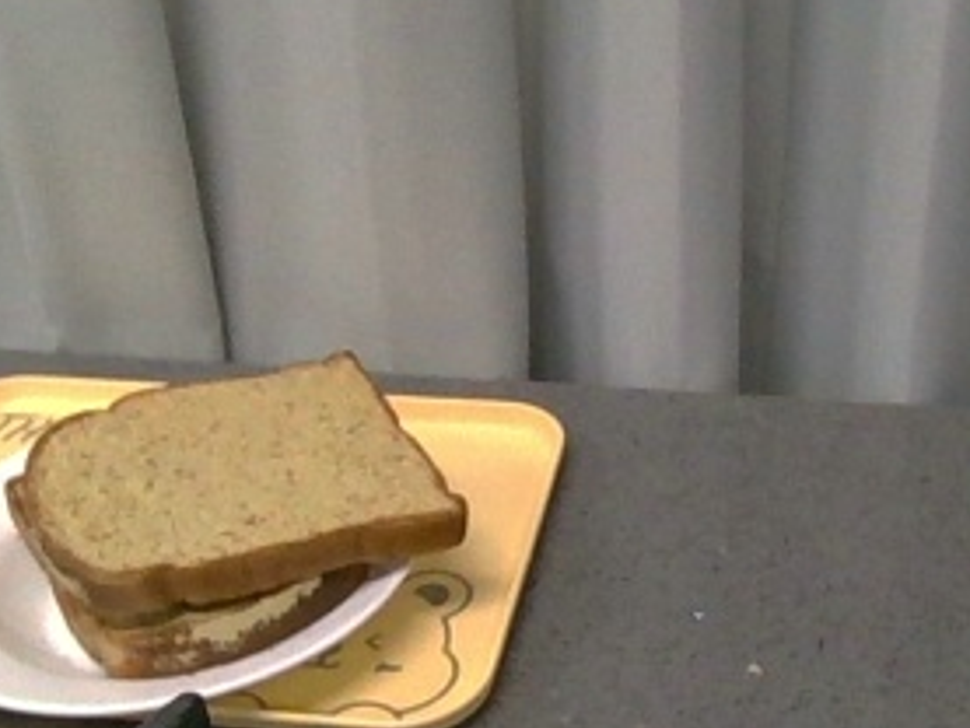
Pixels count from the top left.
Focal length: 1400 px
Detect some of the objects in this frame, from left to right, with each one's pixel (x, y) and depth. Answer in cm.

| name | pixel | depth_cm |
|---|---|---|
| bread slice | [183, 642] | 49.2 |
| bread slice | [211, 491] | 50.6 |

